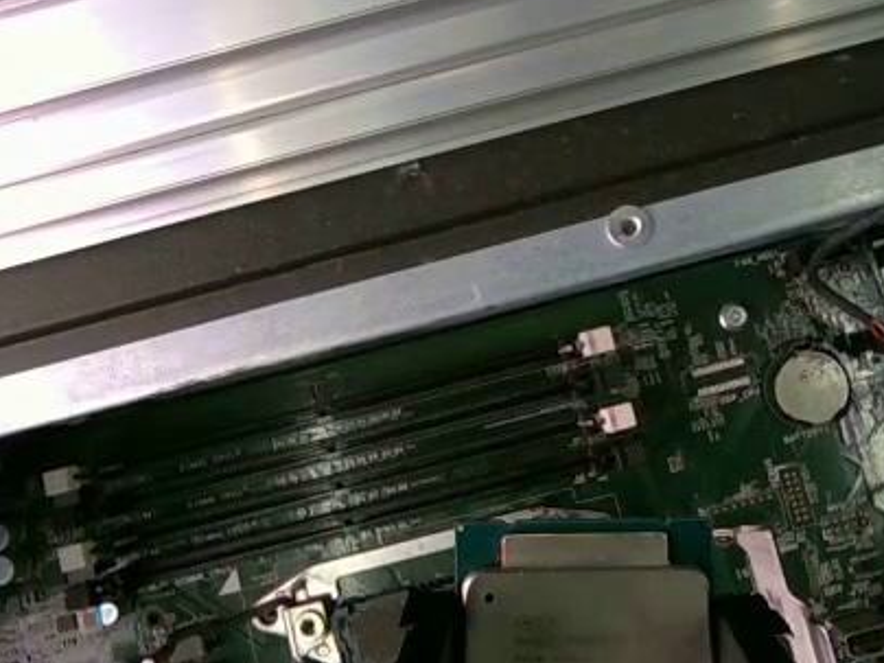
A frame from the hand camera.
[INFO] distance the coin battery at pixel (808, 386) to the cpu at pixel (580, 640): 115 mm
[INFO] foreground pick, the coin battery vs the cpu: the cpu
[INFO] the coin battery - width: 22 mm
